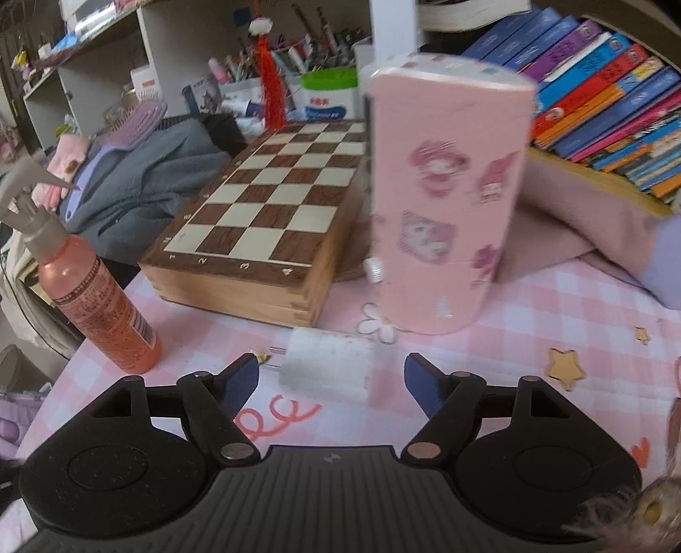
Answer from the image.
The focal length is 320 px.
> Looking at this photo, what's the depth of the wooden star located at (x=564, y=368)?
I'd estimate 6.9 inches.
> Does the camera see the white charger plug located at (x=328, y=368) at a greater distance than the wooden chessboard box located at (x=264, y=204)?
no
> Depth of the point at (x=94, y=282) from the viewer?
It's about 6.0 inches away.
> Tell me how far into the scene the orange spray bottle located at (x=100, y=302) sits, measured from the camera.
It's about 6.2 inches away.
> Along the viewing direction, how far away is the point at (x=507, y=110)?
Depth: 3.9 inches.
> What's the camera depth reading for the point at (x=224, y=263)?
I'd say 8.1 inches.
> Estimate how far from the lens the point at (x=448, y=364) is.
I'd say 7.6 inches.
